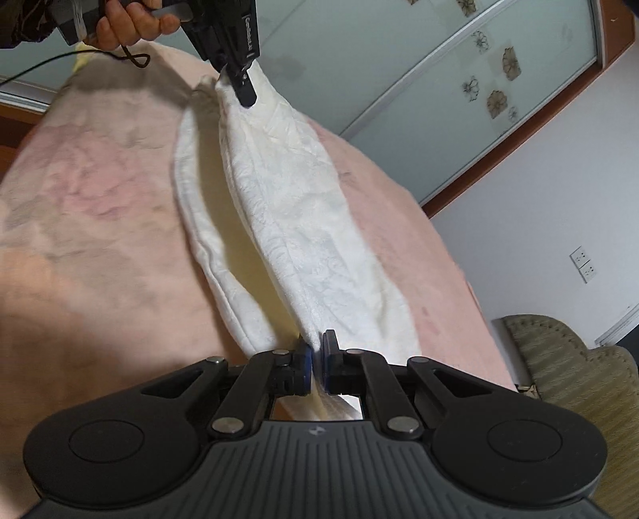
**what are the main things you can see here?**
white cloth, bed, grippers, hand, wardrobe doors, wall outlets, headboard

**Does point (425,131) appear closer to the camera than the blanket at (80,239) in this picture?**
No.

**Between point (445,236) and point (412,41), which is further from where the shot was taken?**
Point (445,236).

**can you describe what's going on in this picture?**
a black gripper in the foreground is pinching one end of a folded white cloth over a pink floral bed. a hand at the top holds another black gripper that has the other end of the cloth. behind the bed there are pale glass-like sliding doors with a brown frame, plus a white wall and a striped, curved headboard or seat back.

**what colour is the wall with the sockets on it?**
white

